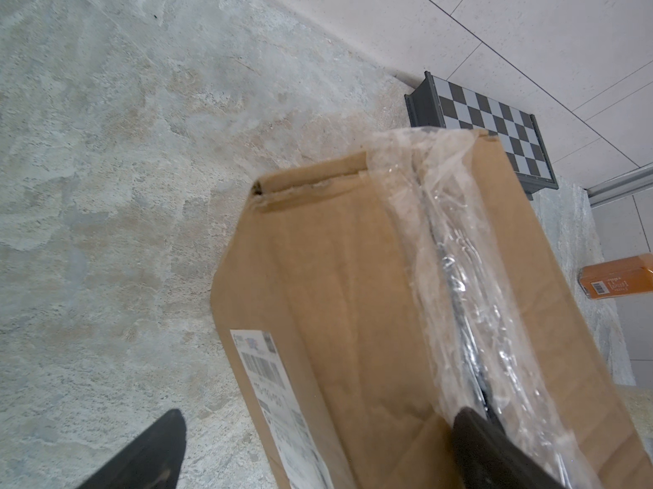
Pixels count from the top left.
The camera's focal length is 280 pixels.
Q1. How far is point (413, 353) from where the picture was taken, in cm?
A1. Around 8.7 centimetres.

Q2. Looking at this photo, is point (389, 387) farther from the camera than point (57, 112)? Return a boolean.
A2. false

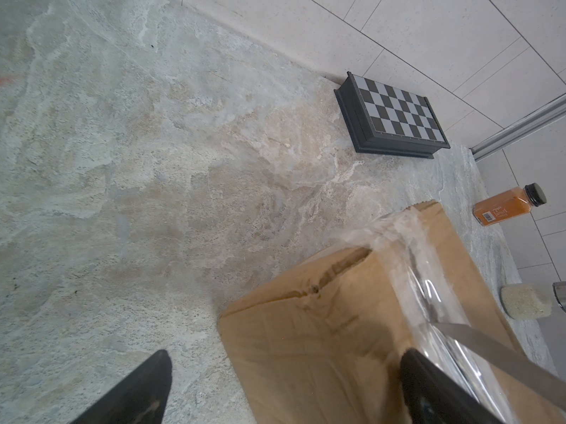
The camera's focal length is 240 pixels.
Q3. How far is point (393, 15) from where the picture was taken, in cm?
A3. Around 40.4 centimetres.

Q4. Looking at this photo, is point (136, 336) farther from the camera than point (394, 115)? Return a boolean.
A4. false

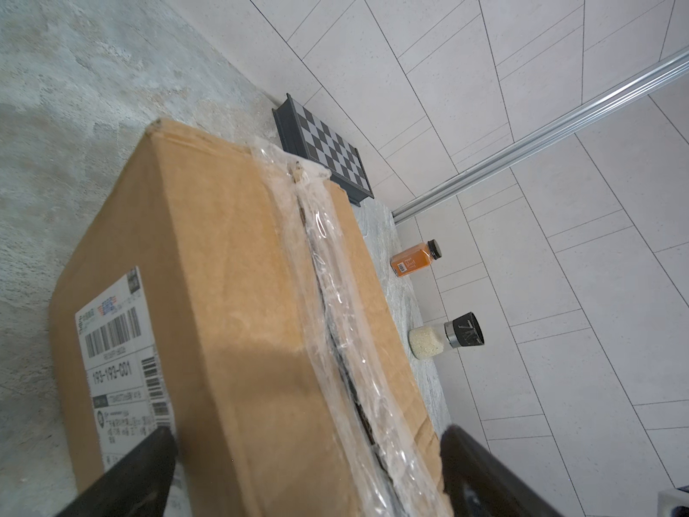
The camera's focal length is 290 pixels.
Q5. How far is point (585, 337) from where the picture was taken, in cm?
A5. Around 65.3 centimetres.

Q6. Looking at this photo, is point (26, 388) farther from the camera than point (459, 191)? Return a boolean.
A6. false

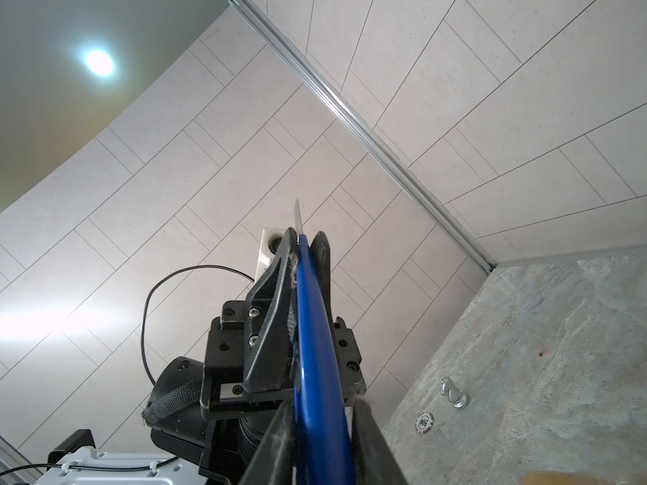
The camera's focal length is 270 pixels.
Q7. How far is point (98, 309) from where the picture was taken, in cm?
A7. Around 60.0 centimetres.

